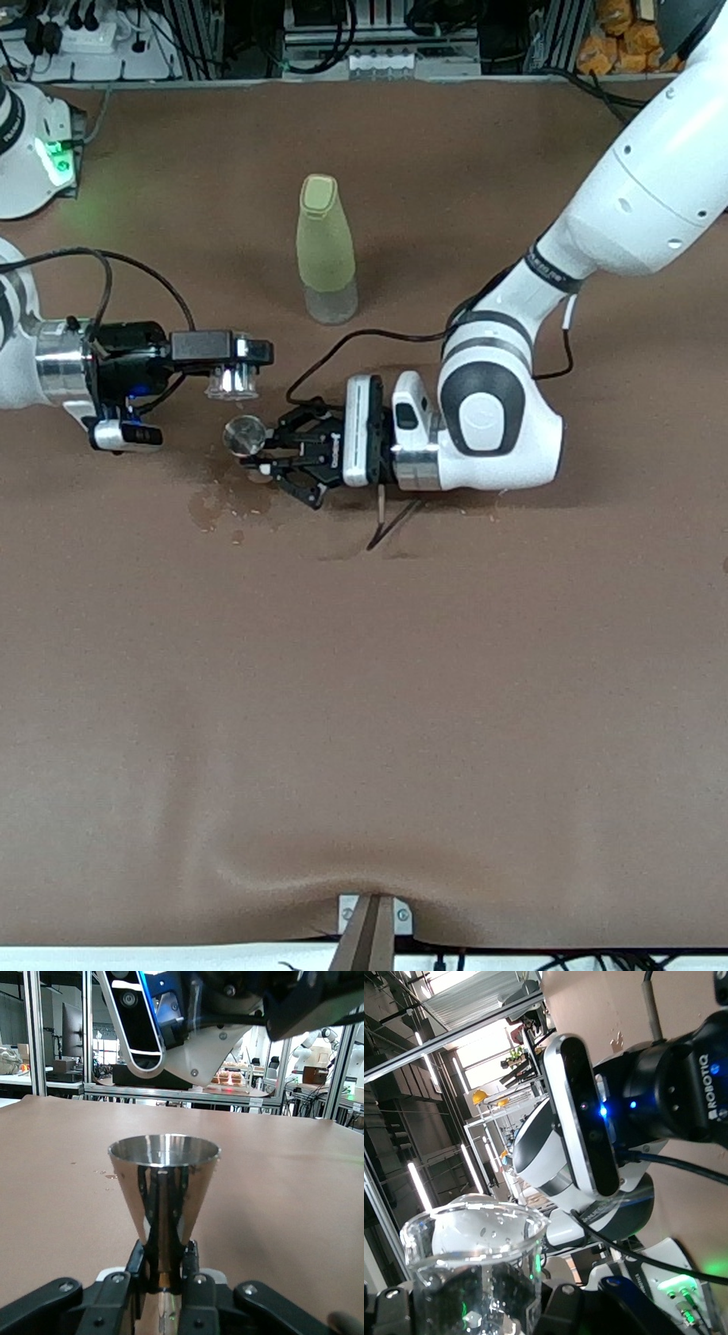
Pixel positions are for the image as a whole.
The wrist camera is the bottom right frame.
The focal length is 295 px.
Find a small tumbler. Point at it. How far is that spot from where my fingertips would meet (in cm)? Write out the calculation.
Where the fingertips would meet: at (489, 1260), depth ≈ 16.4 cm
Small tumbler: at (472, 1264), depth ≈ 9.8 cm
Ahead = object depth - fingertip depth = 9.8 - 16.4 = -6.6 cm
Right of the fingertips ≈ -0.1 cm
Down from the fingertips ≈ -2.3 cm
Distance = √(ahead² + right² + down²) = √((-6.6)² + (-0.1)² + (-2.3)²) = 7.0 cm
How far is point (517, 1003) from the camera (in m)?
1.301
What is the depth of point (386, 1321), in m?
0.090
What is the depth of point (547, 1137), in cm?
26.2
